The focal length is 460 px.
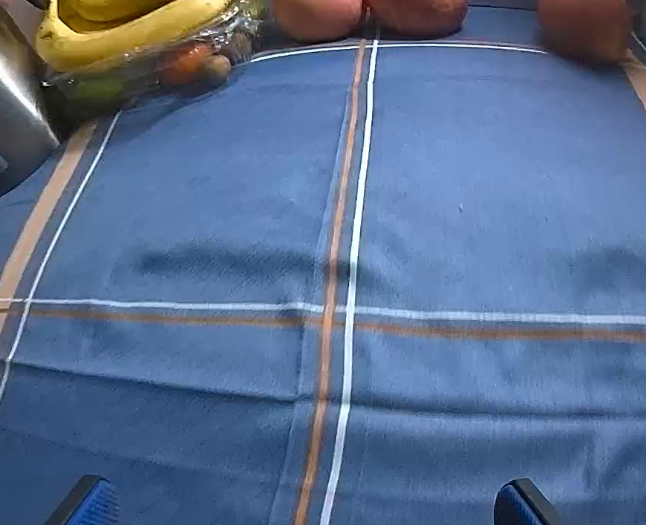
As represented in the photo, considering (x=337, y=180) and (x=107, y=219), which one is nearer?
(x=337, y=180)

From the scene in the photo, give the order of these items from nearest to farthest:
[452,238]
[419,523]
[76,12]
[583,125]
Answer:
[419,523], [452,238], [583,125], [76,12]

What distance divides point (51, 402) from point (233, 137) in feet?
0.634

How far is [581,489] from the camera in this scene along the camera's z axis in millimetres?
138

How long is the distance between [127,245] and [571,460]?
25.1 centimetres

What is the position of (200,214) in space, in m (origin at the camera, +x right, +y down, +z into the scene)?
(-0.068, -0.028, 0.250)

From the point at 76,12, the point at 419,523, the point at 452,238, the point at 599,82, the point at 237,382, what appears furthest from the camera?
the point at 76,12

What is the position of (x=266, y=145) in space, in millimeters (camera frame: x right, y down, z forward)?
(-34, -73, 274)

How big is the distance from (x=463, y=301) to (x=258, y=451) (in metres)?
0.108

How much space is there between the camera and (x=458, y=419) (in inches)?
6.42

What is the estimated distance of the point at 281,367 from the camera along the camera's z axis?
0.620ft

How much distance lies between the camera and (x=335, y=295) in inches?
8.04

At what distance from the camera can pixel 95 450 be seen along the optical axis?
181 millimetres

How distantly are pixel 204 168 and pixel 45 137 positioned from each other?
18.1 centimetres

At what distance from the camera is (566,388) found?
0.530 feet

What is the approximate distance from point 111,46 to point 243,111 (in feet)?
0.398

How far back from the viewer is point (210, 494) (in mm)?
162

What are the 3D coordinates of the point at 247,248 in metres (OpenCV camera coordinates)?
(-0.038, -0.007, 0.228)

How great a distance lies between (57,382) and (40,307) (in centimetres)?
5.9

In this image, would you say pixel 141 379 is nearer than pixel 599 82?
Yes

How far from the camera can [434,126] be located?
0.258m

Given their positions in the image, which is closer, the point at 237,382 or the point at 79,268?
the point at 237,382

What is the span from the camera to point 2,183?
1.053ft
